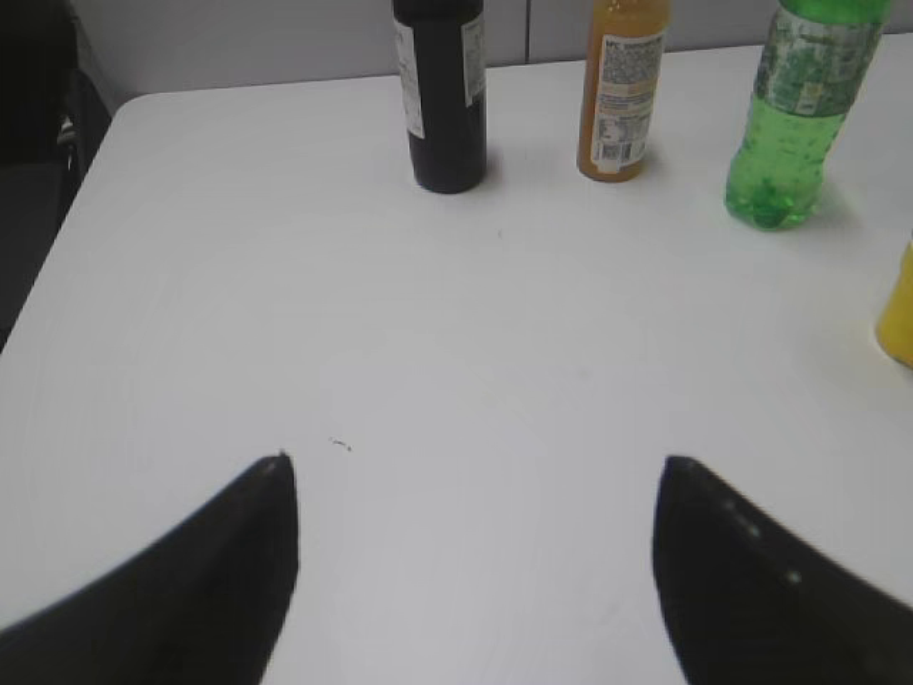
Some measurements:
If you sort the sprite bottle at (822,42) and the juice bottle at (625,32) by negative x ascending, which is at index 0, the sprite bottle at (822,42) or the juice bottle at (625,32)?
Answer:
the sprite bottle
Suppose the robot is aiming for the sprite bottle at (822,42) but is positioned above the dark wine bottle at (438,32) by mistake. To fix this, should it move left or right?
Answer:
right
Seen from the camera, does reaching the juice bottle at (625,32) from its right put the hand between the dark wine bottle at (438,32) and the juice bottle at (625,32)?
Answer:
no
